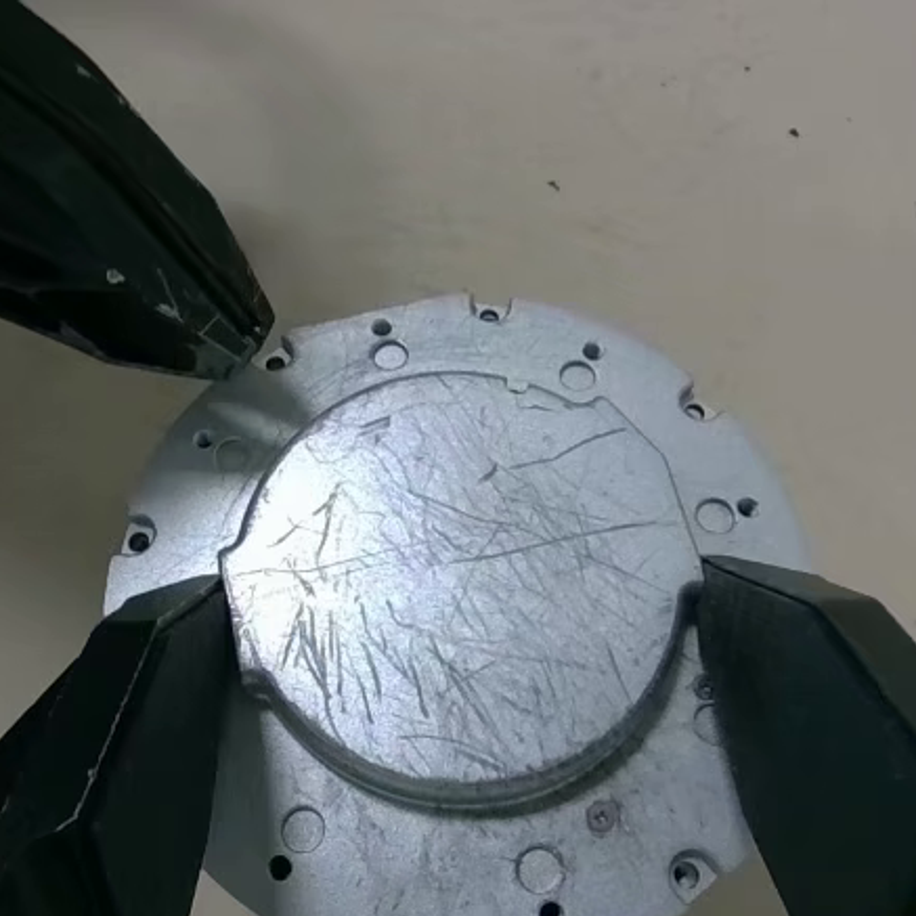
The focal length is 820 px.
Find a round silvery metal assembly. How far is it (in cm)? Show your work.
Location: (455, 504)
Edge pixels: (226, 725), (788, 506)
Span in the image = sqrt((788 - 226)**2 + (725 - 506)**2) = 603 px
Actual span ~ 7.4 cm
Distance = focal length * actual span / span in the image = 820 * 7.4 / 603 = 10.1 cm
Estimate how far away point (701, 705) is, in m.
0.094
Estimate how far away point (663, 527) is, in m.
0.100
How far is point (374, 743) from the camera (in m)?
0.090
